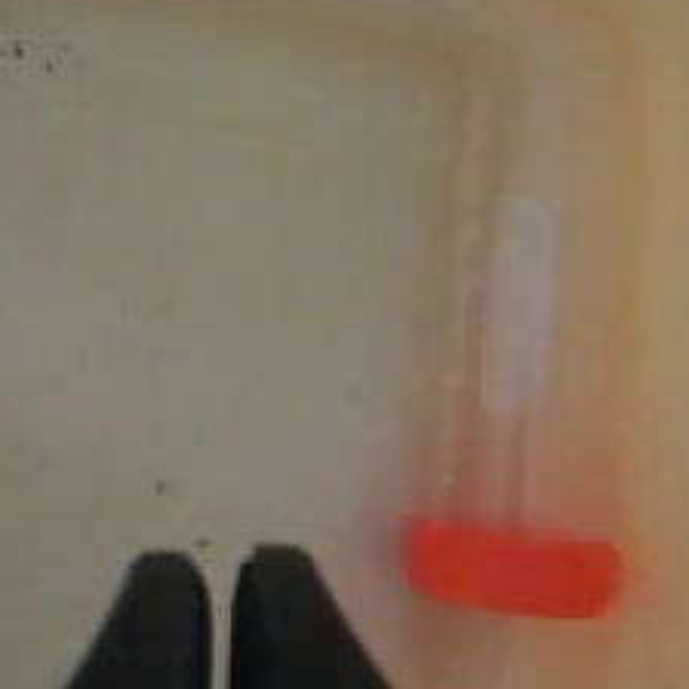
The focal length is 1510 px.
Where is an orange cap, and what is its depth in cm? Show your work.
Pixel: (515, 564)
Edges: (405, 552), (623, 588)
Apparent size = √((623 − 405)² + (588 − 552)²) = 221 px
Real size ≈ 3.8 cm
Depth = focal length × real size ÷ apparent size = 1510 × 3.8 ÷ 221 = 26.0 cm
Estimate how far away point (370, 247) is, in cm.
27.6
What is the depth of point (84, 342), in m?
0.264
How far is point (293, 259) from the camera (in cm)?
27.3
